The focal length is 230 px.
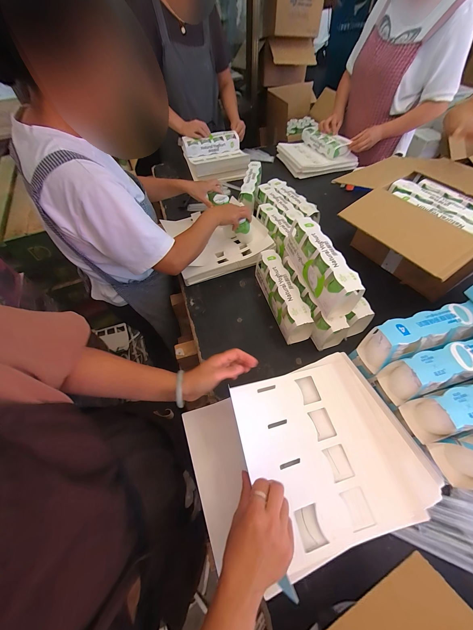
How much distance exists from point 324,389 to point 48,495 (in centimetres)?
43.6

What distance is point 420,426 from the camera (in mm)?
416

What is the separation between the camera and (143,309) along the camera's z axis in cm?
78.8

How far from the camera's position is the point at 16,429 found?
0.211 meters

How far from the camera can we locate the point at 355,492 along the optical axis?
0.388 m

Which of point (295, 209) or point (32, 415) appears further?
point (295, 209)

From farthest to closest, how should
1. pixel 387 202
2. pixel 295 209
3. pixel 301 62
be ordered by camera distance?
pixel 301 62, pixel 295 209, pixel 387 202

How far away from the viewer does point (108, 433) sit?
393 millimetres

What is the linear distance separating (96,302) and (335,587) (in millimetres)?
1540

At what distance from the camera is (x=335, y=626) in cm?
29.6

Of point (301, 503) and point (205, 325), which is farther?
point (205, 325)

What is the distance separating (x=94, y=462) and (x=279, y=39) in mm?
2018

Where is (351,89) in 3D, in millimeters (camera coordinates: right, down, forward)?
(528, -1036, 1075)

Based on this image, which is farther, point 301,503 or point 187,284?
point 187,284

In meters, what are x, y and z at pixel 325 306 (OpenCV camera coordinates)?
(0.209, -0.020, 0.546)

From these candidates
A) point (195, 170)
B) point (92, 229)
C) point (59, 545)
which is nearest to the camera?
point (59, 545)

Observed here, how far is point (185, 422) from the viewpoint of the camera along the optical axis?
18.00 inches

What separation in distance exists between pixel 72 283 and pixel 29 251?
0.824 ft

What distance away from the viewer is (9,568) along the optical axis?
0.160 m

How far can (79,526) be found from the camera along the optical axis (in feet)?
0.713

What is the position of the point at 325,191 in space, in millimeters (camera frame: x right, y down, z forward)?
(395, -548, 1036)

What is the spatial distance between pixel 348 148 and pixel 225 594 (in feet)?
4.817

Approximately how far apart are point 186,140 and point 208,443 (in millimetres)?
1300
